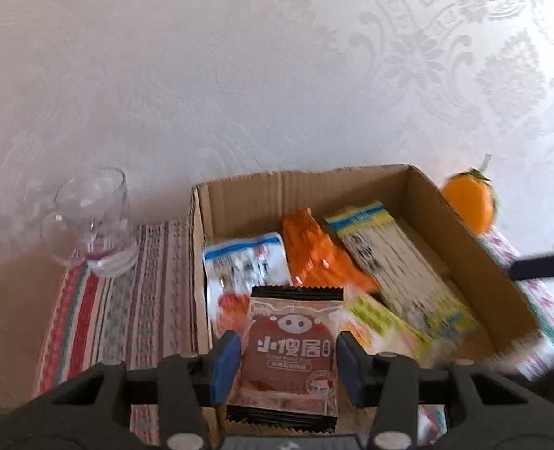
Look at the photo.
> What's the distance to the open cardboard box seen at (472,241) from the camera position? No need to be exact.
Approximately 29 centimeters.
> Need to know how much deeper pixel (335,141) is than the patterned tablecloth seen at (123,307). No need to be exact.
Looks like 9 centimeters.
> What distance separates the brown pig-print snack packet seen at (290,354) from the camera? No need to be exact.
Estimated at 14 centimeters.
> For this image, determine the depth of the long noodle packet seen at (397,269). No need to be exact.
Looks like 31 centimeters.
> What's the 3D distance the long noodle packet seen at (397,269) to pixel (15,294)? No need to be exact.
About 53 centimeters apart.
